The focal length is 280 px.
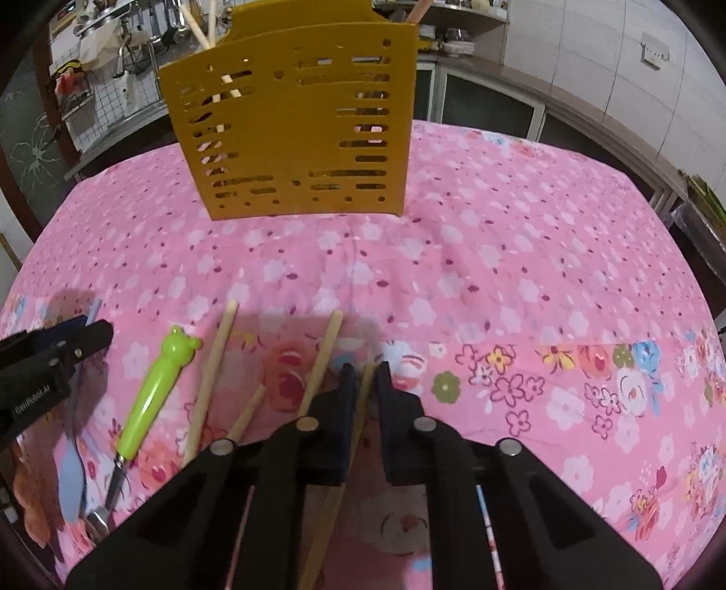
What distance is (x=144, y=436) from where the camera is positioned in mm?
100

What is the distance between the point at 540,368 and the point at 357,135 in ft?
0.54

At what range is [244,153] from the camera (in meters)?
0.15

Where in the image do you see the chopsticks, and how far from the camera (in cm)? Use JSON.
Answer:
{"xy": [213, 372], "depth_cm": 12.3}

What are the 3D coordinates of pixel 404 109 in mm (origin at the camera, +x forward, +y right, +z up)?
(128, 23, 105)

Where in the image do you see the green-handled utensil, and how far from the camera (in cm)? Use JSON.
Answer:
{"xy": [152, 395], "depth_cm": 10.5}

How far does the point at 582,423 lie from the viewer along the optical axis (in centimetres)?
10.3

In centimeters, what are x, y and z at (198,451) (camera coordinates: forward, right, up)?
(10.0, -7.8, -7.2)

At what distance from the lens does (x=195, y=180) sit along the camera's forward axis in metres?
0.16

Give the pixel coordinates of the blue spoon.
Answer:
(71, 477)

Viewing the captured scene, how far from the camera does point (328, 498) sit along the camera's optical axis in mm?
93

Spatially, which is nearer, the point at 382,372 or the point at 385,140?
the point at 382,372

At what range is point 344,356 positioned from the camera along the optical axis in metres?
0.13

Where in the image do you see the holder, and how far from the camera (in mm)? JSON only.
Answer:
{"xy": [295, 132], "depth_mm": 139}

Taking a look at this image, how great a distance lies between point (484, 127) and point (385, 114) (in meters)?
1.10

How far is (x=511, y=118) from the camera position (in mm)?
772

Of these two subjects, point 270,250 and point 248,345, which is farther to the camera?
point 270,250

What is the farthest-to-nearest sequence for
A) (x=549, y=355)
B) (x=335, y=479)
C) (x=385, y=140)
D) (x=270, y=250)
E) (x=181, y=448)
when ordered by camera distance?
(x=270, y=250), (x=385, y=140), (x=549, y=355), (x=181, y=448), (x=335, y=479)

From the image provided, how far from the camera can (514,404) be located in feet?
0.37

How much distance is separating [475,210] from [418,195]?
0.04 meters

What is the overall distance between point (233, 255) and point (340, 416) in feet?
0.44
